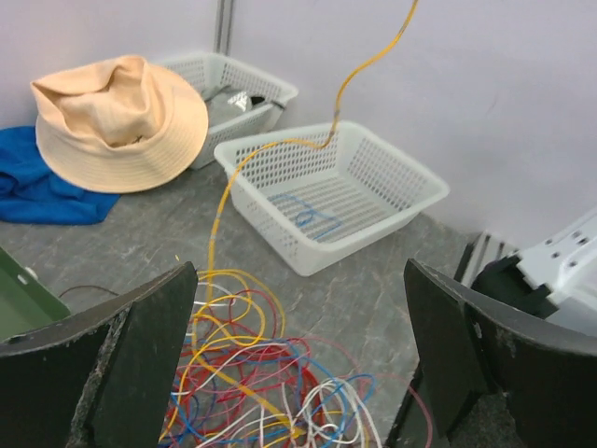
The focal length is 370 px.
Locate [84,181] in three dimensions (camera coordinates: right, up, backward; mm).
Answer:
(-338, 68, -558)

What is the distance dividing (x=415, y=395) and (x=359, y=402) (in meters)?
0.08

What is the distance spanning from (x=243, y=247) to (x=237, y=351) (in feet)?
0.57

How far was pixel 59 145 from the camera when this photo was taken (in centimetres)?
55.1

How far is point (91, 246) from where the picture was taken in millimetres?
493

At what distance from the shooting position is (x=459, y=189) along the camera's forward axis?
745mm

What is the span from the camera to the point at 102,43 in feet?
2.15

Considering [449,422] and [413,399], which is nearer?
[449,422]

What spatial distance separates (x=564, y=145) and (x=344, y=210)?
391 millimetres

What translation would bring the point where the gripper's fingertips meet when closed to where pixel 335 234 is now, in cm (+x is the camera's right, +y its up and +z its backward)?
(5.5, 0.3, -48.0)

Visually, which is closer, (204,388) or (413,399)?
(204,388)

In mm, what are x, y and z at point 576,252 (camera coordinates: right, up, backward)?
(298, -29, -394)

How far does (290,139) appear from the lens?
659mm

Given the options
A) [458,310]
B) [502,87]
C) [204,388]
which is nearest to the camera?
[458,310]

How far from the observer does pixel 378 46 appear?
70.7 centimetres

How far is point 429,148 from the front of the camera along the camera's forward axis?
2.431 ft

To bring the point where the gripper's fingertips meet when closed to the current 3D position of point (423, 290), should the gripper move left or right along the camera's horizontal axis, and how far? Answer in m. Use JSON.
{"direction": "right", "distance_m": 0.043}

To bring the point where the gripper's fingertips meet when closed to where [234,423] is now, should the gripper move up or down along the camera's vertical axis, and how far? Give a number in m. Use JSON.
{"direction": "down", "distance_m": 0.184}

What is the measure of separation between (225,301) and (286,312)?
8.3 cm

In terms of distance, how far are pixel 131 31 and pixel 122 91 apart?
0.21m

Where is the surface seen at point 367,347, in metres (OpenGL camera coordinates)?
(0.084, -0.161, -0.481)

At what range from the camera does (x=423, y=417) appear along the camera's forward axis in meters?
0.42

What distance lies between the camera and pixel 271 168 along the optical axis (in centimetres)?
65.7

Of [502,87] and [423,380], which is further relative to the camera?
[502,87]

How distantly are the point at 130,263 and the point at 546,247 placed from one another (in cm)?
51.8

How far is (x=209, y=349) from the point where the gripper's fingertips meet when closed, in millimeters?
318

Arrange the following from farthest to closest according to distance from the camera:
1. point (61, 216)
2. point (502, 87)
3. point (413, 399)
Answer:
point (502, 87) > point (61, 216) > point (413, 399)
